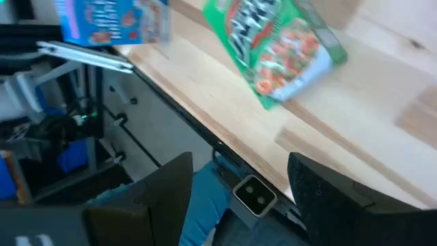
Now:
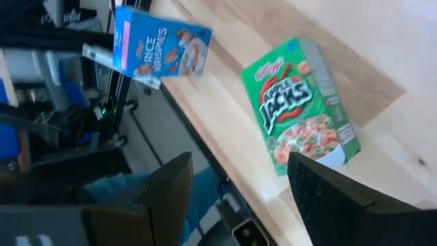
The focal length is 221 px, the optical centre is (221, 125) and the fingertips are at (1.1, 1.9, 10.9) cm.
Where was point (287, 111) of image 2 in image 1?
[259, 32]
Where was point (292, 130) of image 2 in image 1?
[268, 51]
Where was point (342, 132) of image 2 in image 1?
[322, 34]
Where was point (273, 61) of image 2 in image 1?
out of view
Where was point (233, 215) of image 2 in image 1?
[232, 177]
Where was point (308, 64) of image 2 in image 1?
out of view
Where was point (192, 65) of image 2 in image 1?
[155, 30]
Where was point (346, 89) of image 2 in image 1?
out of view
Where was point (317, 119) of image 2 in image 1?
[291, 27]
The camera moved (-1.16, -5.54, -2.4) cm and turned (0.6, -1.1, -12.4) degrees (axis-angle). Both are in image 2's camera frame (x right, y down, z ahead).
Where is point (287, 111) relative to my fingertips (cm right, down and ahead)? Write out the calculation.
Match in image 1: (259, 32)
Lens distortion: small
Without the rotation = (259, 32) rotated by (-0.6, 1.1, 12.4) degrees = (282, 45)
Parallax in y = 45 − 111 = -66 px
Pixels from centre = 45 − 125 = -80 px
Depth = (focal length × move down − pixels from centre × move ahead) ÷ parallax = (221 × (-5.54) − (-80) × (-2.4)) ÷ (-66) = (-1224.34 − 192) ÷ (-66) = -1416.34 ÷ (-66) = 21.5 cm
Right of the camera = (x − centre x) × depth ÷ focal length = (287 − 221) × 21.5 ÷ 221 = 6.4 cm
Down from the camera = (y − centre y) × depth ÷ focal length = (111 − 125) × 21.5 ÷ 221 = -1.4 cm
Offset = (right, down, depth) − fingertips = (6.4, -1.4, 21.5) − (1.1, 1.9, 10.9) = (5.3, -3.3, 10.6) cm
If I closed now, would that point be between the fingertips? no
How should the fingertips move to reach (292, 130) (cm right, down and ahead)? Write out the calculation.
Match in image 1: (268, 51)
Lens distortion: small
Without the rotation = (268, 51) rotated by (-0.6, 1.1, 12.4) degrees = (287, 65)
Parallax in y = 65 − 130 = -65 px
Pixels from centre = 65 − 125 = -60 px
Depth = (focal length × move down − pixels from centre × move ahead) ÷ parallax = (221 × (-5.54) − (-60) × (-2.4)) ÷ (-65) = (-1224.34 − 144) ÷ (-65) = -1368.34 ÷ (-65) = 21.1 cm
Right of the camera = (x − centre x) × depth ÷ focal length = (292 − 221) × 21.1 ÷ 221 = 6.8 cm
Down from the camera = (y − centre y) × depth ÷ focal length = (130 − 125) × 21.1 ÷ 221 = 0.5 cm
Offset = (right, down, depth) − fingertips = (6.8, 0.5, 21.1) − (1.1, 1.9, 10.9) = (5.7, -1.4, 10.2) cm
If I closed now, would that point be between the fingertips? no
